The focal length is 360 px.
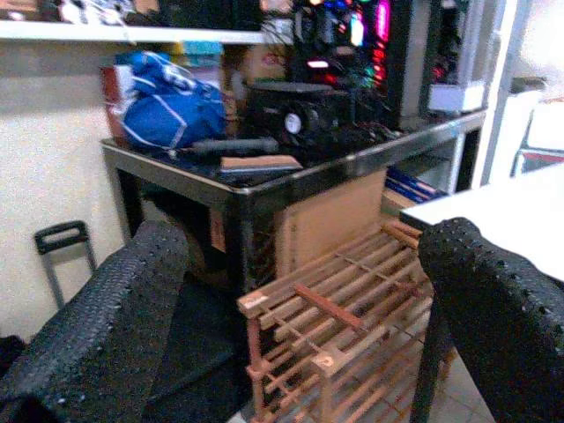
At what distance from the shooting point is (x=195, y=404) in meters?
0.830

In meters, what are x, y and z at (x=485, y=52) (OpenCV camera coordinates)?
(0.712, -0.541, 1.242)

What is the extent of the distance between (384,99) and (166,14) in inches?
29.24

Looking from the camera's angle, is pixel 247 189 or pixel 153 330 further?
pixel 247 189

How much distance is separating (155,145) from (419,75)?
762 mm

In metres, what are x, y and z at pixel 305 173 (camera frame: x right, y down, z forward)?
(0.048, -0.071, 0.762)

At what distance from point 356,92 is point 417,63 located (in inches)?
7.19

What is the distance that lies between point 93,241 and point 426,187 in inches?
44.32

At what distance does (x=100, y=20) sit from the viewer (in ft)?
3.946

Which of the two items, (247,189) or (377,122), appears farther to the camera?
(377,122)

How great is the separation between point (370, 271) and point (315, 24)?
0.857 m

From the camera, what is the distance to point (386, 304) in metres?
0.707

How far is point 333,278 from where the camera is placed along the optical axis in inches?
30.66

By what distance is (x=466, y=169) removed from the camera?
1522mm

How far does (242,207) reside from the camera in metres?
0.683

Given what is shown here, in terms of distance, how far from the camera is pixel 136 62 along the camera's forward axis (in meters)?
0.979

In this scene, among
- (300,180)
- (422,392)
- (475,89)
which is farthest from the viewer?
(475,89)

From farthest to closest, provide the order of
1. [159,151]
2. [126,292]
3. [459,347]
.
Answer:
1. [159,151]
2. [459,347]
3. [126,292]

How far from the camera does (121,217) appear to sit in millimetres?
1245

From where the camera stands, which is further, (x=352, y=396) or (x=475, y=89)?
(x=475, y=89)

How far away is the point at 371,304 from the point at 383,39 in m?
0.810

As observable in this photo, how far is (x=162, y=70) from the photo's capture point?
0.973 metres

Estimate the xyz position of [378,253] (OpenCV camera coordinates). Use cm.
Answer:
(23.4, 11.5, 86.6)
